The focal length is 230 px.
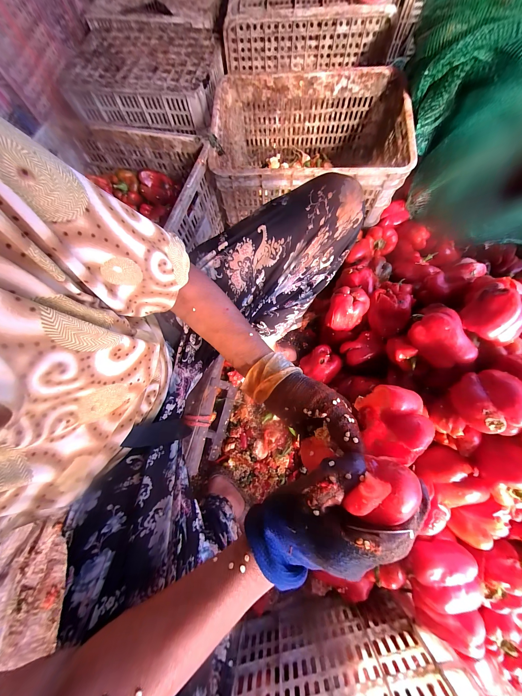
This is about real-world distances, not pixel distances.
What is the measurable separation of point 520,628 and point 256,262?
793mm

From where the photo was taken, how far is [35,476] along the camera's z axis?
202 millimetres

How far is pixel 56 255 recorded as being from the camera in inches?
7.00

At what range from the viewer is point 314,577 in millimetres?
506

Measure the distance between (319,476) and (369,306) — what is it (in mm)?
488

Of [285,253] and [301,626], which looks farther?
[301,626]

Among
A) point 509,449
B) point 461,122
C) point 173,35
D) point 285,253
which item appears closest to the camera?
point 285,253

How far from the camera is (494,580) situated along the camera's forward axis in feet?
1.311

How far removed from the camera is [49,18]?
82.5 cm

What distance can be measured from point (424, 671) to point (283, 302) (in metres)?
0.608

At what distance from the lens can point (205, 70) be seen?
71.5 centimetres

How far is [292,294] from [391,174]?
0.479 meters

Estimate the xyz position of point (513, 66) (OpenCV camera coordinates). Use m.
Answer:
(0.521, -0.579, 0.480)

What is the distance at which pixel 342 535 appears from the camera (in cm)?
17.2

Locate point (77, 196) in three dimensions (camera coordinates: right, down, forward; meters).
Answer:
(-0.143, -0.118, 0.182)

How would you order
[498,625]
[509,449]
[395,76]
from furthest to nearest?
[395,76] → [498,625] → [509,449]

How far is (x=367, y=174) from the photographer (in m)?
0.604

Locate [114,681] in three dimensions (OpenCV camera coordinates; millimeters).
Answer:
(-108, 247, 173)

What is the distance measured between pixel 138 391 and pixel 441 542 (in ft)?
1.875

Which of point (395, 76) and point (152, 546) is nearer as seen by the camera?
point (152, 546)

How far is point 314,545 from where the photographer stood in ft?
0.577

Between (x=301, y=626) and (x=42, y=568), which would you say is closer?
(x=301, y=626)

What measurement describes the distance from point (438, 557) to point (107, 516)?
0.522 metres
